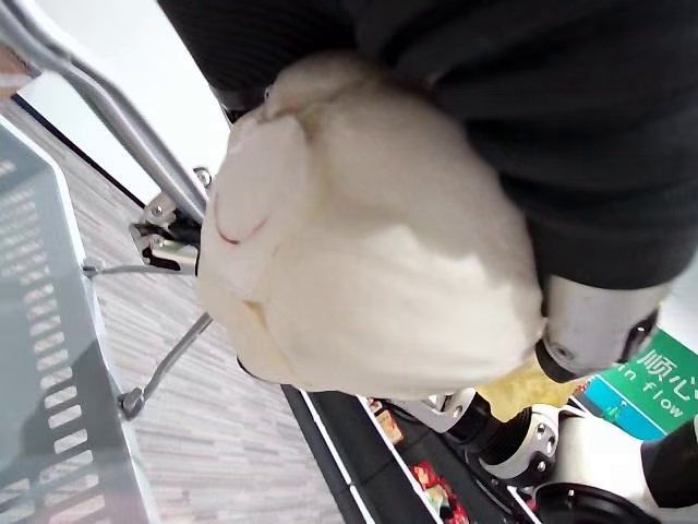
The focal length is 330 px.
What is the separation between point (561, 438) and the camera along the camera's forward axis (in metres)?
0.271

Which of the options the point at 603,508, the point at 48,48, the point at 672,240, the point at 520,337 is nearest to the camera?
the point at 672,240

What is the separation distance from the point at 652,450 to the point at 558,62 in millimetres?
315

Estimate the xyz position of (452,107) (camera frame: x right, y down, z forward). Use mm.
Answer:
(17, -31, 62)

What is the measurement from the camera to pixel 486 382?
0.303 feet

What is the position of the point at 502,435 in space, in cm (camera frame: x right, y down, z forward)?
(11.7, 13.3, 26.9)

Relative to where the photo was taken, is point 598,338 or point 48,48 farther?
point 48,48

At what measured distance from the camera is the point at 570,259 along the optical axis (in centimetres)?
7.4

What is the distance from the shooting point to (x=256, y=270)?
3.34 inches

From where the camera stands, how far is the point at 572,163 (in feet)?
0.186

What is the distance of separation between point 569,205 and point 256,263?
2.79 inches

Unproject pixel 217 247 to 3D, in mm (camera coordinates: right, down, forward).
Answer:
(-37, -6, 86)

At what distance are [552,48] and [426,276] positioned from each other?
0.141ft

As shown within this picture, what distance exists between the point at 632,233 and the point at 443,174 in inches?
1.46

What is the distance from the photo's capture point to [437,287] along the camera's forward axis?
0.073m

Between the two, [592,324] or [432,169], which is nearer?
[432,169]

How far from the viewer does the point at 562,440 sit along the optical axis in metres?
0.269

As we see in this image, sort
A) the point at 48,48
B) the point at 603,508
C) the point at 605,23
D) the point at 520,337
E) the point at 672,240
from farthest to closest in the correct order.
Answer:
the point at 603,508
the point at 48,48
the point at 520,337
the point at 672,240
the point at 605,23

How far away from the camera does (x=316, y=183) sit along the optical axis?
0.078 metres

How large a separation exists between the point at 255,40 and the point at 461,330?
3.46 inches

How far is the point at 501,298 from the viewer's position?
0.080 m

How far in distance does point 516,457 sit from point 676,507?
0.099 meters
